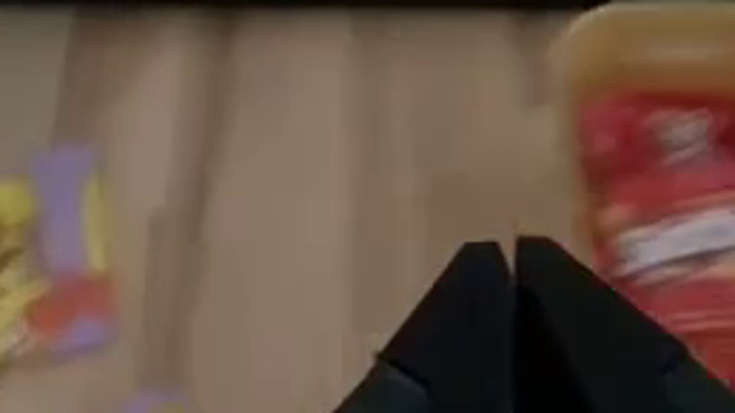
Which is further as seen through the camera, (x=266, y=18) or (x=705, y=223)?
(x=266, y=18)

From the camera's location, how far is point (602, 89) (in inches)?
12.51

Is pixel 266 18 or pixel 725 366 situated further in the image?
pixel 266 18

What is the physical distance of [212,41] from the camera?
15.11 inches

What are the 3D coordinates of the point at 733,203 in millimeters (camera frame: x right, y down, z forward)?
(118, -1, 295)

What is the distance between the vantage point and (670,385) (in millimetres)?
70

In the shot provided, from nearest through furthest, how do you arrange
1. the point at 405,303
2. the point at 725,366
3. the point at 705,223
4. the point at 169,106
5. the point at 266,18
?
the point at 725,366 < the point at 705,223 < the point at 405,303 < the point at 169,106 < the point at 266,18

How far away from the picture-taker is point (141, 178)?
13.60 inches

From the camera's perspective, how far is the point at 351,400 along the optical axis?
2.76 inches

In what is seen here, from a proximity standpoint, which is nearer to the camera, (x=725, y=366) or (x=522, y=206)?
(x=725, y=366)

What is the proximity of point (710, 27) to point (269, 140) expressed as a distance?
0.552 ft

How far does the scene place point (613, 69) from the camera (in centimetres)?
31.7

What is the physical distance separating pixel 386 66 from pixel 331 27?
0.103 ft

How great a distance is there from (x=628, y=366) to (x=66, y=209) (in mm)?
289

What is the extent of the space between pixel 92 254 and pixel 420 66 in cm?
14.9

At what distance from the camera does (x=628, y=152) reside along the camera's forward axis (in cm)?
31.1

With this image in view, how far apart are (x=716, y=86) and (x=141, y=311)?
21.6 cm

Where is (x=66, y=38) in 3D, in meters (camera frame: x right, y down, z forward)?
(-0.124, -0.070, 0.382)

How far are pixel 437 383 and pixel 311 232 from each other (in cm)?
26.6

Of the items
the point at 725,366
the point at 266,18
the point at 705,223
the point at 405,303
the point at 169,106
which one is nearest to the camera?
the point at 725,366

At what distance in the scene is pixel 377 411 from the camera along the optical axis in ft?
0.22

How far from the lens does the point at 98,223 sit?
0.33 metres

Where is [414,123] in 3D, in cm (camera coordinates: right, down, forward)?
(1.9, -3.3, 36.5)
